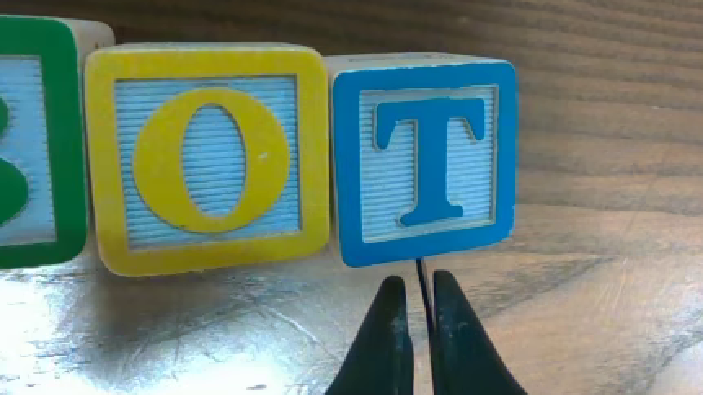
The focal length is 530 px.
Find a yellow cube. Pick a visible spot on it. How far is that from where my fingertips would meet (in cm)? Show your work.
Where the fingertips would meet: pixel (404, 324), depth ≈ 9.5 cm
Yellow cube: pixel (206, 118), depth ≈ 6.9 cm
Forward = object depth - fingertip depth = 6.9 - 9.5 = -2.6 cm
Right of the fingertips ≈ -2.6 cm
Down from the fingertips ≈ -3.6 cm
Distance = √(forward² + right² + down²) = √((-2.6)² + (-2.6)² + (-3.6)²) = 5.1 cm
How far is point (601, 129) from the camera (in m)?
0.129
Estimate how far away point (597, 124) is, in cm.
12.9
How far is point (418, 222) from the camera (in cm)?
8.2
